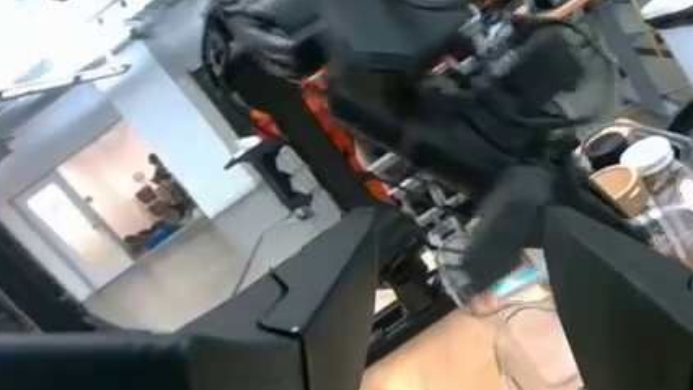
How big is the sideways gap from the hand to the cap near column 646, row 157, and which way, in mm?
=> The left-right offset of the cap near column 646, row 157 with respect to the end effector is 204 mm right.
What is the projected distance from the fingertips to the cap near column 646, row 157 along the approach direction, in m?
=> To be level with the cap near column 646, row 157, the gripper must still advance 0.344 m.
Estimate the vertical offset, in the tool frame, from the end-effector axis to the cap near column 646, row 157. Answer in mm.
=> The up/down move of the end effector in its own frame that lines it up with the cap near column 646, row 157 is 128 mm down.
